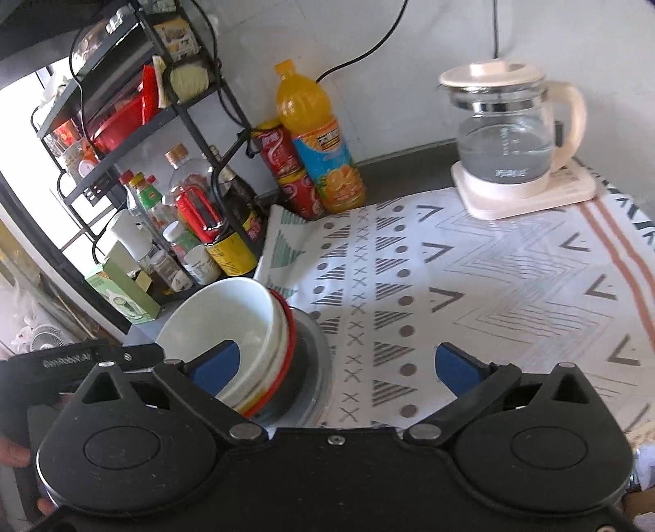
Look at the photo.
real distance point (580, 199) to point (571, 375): 44 centimeters
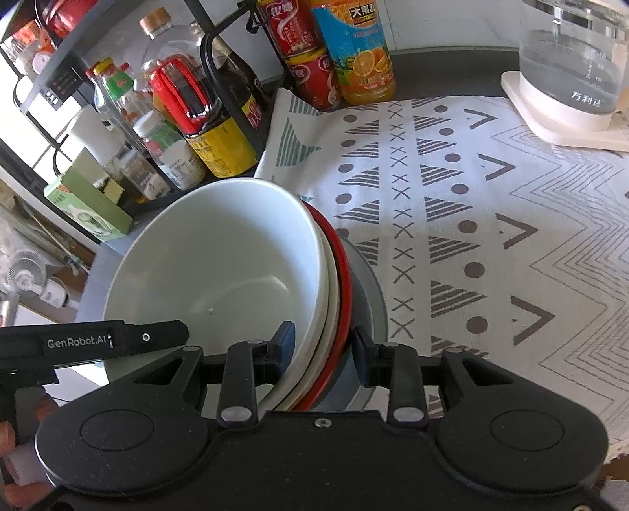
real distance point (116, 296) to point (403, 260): 23 centimeters
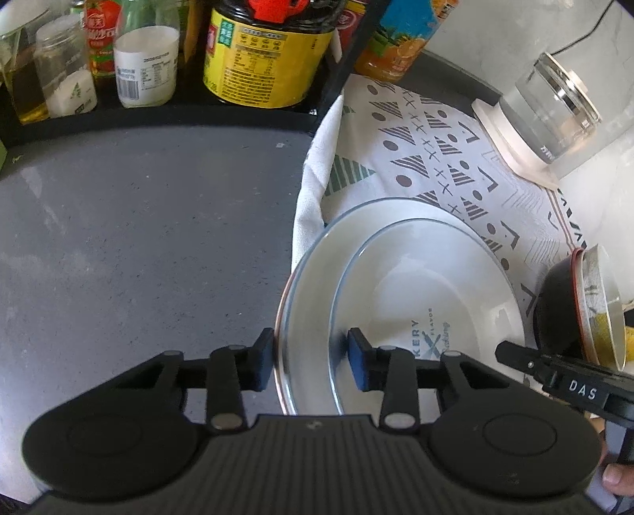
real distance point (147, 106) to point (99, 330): 18 centimeters
